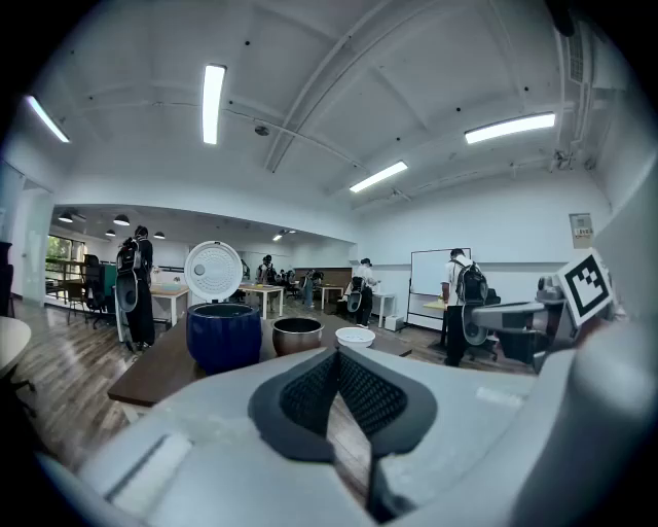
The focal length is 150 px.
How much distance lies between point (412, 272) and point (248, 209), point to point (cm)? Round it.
365
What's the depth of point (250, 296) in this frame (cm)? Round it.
427
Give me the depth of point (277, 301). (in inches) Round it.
163
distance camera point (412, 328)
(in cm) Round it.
308
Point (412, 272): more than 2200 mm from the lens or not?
yes
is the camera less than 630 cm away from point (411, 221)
yes
